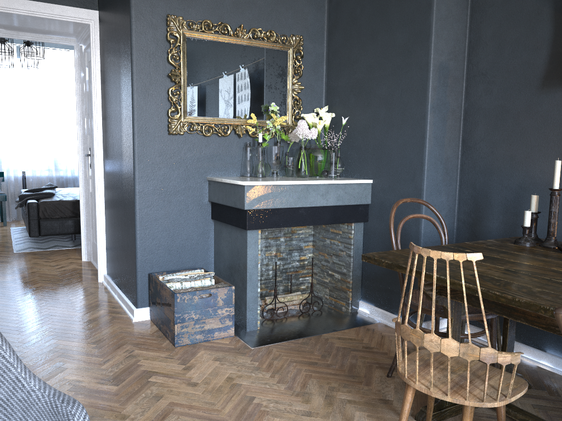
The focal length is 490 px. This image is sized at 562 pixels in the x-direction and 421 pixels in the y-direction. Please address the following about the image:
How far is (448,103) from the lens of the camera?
301 cm

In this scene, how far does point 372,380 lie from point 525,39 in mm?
2038

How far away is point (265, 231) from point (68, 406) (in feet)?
8.68

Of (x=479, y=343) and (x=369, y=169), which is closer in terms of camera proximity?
(x=479, y=343)

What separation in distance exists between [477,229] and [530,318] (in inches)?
56.4

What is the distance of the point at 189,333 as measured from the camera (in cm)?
289

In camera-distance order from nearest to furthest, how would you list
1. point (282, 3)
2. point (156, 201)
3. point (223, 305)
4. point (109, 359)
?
point (109, 359) < point (223, 305) < point (156, 201) < point (282, 3)

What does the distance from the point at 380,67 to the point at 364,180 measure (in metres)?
0.77

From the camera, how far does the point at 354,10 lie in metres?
3.49

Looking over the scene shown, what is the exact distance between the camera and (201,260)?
3502 millimetres

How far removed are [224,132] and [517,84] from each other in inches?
74.4

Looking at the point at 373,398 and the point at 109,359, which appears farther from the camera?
the point at 109,359

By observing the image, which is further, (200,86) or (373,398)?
(200,86)

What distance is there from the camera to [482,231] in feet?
9.85

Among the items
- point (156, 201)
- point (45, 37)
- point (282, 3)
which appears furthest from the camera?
point (45, 37)

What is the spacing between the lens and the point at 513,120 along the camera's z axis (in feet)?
9.14

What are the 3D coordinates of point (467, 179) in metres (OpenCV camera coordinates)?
(1.18, -0.25, 3.08)

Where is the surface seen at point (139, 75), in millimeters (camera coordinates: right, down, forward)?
(-911, -919, 3137)

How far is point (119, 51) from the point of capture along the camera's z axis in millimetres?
3376

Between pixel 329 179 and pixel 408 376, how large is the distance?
6.12ft

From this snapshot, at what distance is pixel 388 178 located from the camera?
10.7 feet

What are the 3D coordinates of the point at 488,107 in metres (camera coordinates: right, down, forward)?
(1.25, -0.67, 2.92)

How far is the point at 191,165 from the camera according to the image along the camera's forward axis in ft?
11.1
